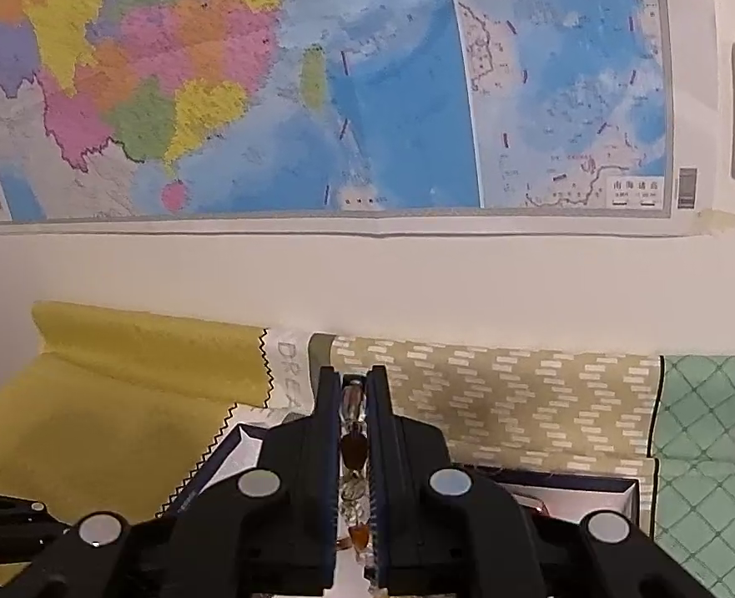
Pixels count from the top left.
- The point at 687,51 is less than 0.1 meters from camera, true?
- no
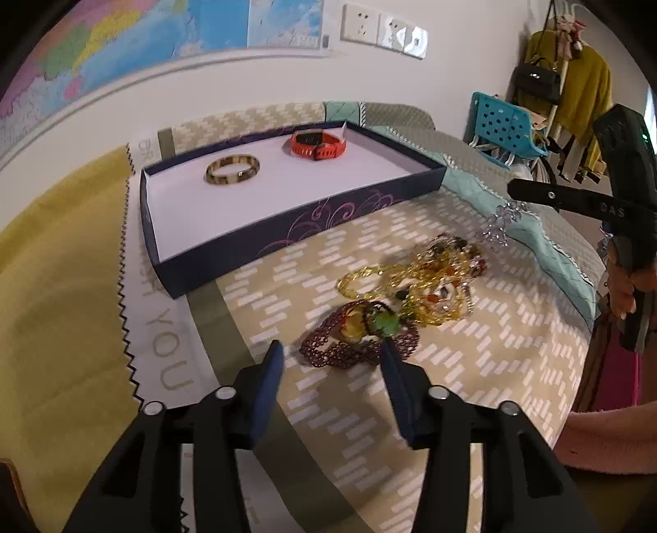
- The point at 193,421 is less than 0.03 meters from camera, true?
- no
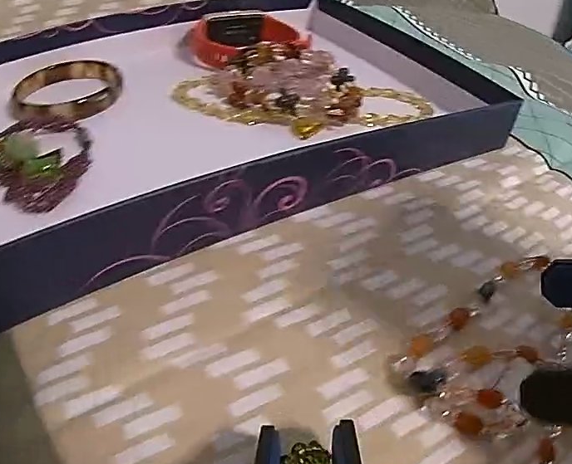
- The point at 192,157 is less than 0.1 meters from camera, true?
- no
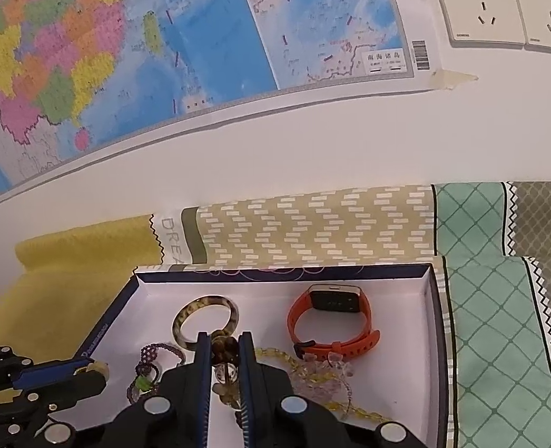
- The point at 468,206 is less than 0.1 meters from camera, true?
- no
